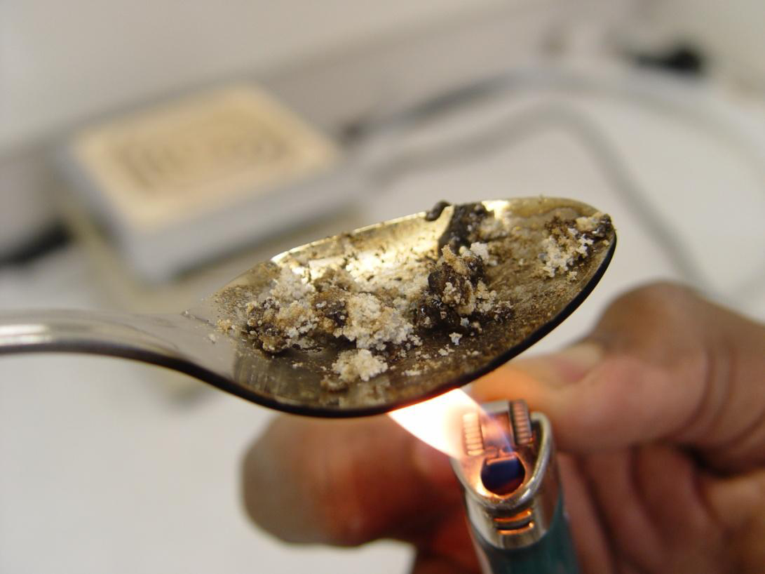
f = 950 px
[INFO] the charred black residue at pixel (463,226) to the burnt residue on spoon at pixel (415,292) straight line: 0.5 inches
